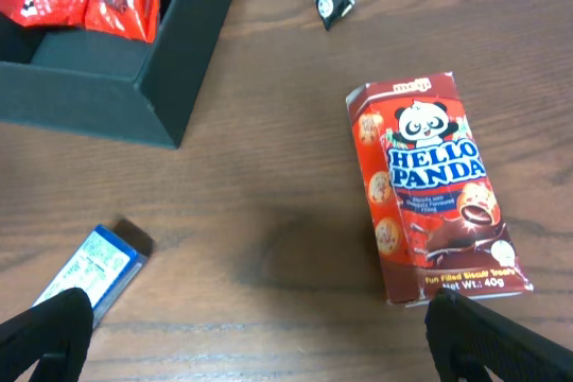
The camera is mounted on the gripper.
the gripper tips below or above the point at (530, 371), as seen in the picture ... above
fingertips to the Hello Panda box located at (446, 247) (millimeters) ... 138
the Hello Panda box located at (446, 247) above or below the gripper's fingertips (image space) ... above
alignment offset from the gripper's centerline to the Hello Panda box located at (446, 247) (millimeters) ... 102 right, 36 down
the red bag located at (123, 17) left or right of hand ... left
